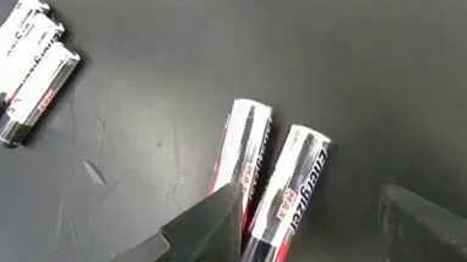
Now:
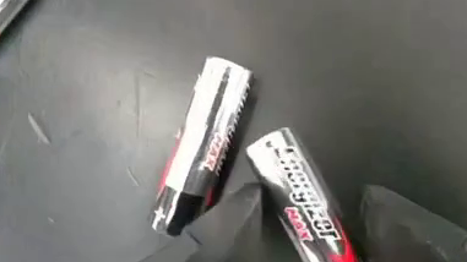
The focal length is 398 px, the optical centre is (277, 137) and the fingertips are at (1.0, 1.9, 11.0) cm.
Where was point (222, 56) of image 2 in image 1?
[248, 98]
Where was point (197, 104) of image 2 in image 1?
[229, 139]
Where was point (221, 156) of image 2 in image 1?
[253, 182]
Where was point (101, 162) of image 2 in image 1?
[149, 196]
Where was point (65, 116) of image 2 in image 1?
[115, 160]
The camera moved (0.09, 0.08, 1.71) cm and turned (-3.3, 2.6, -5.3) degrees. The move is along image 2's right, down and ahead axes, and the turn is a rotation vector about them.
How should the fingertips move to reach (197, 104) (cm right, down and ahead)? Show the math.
Same point in image 1: (229, 139)
Lens distortion: small
Corrected for the turn = (229, 139) rotated by (3.3, -2.6, 5.3) degrees = (212, 111)
Disparity in x = 212 - 197 = 15 px
Pixels from centre = 212 - 277 = -65 px
Depth = (focal length * move right - pixels from centre * move ahead) / disparity = (398 * 0.09 - (-65) * 1.71) / 15 = (35.82 - (-111.15)) / 15 = 146.97 / 15 = 9.8 cm
Right of the camera = (x - centre x) * depth / focal length = (197 - 277) * 9.8 / 398 = -2.0 cm
Down from the camera = (y - centre y) * depth / focal length = (104 - 137) * 9.8 / 398 = -0.8 cm
From the fingertips = (right, down, depth) - fingertips = (-2.0, -0.8, 9.8) - (1.0, 1.9, 11.0) = (-3.0, -2.7, -1.2) cm
Between the fingers? no
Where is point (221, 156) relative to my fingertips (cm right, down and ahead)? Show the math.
Same point in image 1: (253, 182)
Lens distortion: small
Corrected for the turn = (253, 182) rotated by (3.3, -2.6, 5.3) degrees = (232, 156)
Disparity in x = 232 - 221 = 11 px
Pixels from centre = 232 - 277 = -45 px
Depth = (focal length * move right - pixels from centre * move ahead) / disparity = (398 * 0.09 - (-45) * 1.71) / 11 = (35.82 - (-76.95)) / 11 = 112.77 / 11 = 10.3 cm
Right of the camera = (x - centre x) * depth / focal length = (221 - 277) * 10.3 / 398 = -1.4 cm
Down from the camera = (y - centre y) * depth / focal length = (156 - 137) * 10.3 / 398 = 0.5 cm
From the fingertips = (right, down, depth) - fingertips = (-1.4, 0.5, 10.3) - (1.0, 1.9, 11.0) = (-2.4, -1.4, -0.7) cm
Between the fingers? maybe
